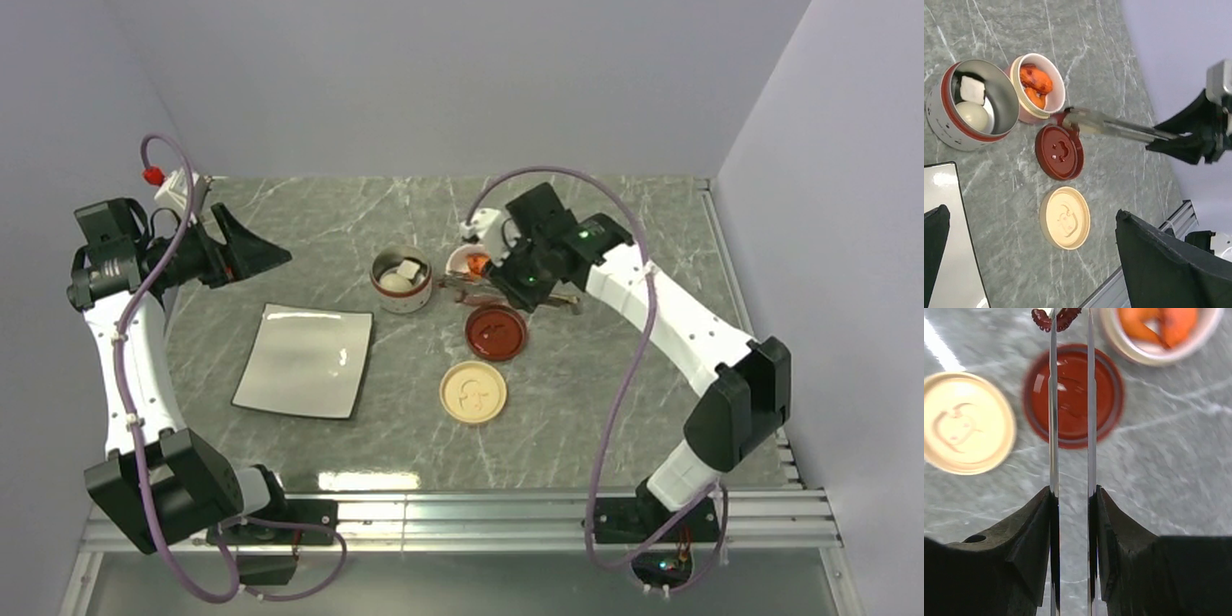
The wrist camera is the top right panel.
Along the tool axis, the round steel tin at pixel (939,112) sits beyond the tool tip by 225 mm.
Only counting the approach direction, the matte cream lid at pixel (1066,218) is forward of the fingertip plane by 220 mm.
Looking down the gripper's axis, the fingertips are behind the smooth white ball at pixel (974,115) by 246 mm.
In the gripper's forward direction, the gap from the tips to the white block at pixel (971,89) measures 292 mm.
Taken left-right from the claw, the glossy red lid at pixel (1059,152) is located 33 mm right.
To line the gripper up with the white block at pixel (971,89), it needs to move 102 mm left.
